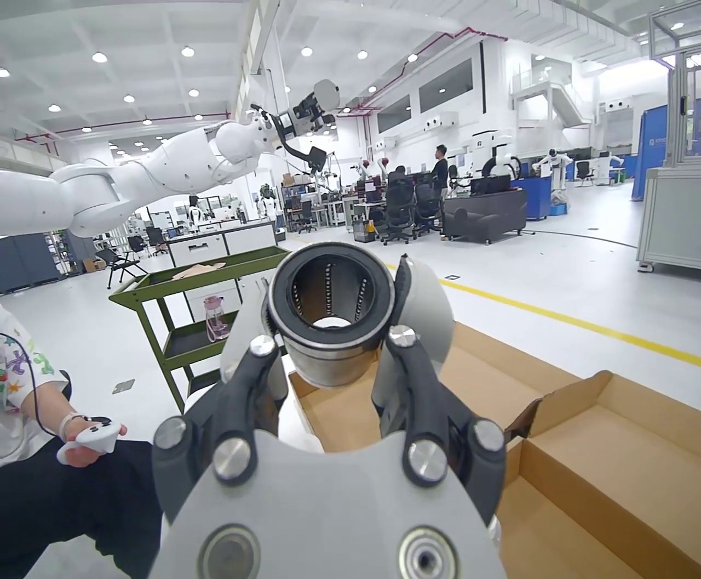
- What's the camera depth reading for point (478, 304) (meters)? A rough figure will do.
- The camera is 2.0 m from point (478, 304).
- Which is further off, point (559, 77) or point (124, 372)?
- It's point (559, 77).
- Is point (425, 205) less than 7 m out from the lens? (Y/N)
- Y
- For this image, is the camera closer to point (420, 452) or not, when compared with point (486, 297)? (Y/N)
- Y
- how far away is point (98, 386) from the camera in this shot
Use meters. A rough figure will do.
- Estimated at 1.7 m.
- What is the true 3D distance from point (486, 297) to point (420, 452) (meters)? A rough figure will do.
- About 2.3 m apart.
